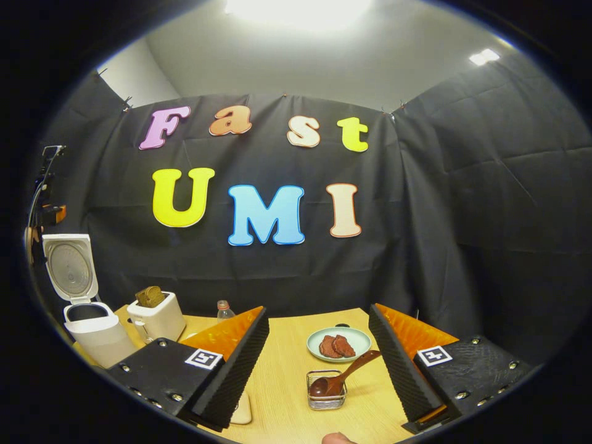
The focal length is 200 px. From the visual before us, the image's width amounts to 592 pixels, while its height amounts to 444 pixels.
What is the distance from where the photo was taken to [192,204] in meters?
0.803

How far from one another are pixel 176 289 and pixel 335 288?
0.746 meters

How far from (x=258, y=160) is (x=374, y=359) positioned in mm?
978

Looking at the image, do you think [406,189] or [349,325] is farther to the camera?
[406,189]

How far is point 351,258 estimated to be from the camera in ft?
2.903

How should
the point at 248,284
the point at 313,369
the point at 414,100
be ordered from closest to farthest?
1. the point at 313,369
2. the point at 248,284
3. the point at 414,100

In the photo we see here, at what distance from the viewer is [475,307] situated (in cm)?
48.1

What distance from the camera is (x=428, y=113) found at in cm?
81.4

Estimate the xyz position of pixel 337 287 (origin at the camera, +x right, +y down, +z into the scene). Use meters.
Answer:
(0.187, 0.340, 0.856)

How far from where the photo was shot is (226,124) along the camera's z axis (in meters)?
0.876

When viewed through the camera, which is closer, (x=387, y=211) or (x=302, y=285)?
(x=302, y=285)

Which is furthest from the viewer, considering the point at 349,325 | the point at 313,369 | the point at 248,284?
the point at 248,284

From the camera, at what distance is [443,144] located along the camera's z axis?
0.735 meters

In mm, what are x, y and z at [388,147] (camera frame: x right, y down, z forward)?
(535, -512, 1015)

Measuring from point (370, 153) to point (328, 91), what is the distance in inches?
32.40

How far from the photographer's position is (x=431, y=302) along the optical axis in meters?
0.639

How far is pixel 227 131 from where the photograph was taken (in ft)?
2.862

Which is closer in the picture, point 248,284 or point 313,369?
point 313,369

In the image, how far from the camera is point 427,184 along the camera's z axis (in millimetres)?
838

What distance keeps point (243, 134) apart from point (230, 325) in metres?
0.993

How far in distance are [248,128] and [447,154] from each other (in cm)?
101.5

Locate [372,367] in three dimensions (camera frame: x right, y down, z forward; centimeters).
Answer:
(18.2, 42.1, 34.7)

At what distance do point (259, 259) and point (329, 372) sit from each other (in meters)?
0.580
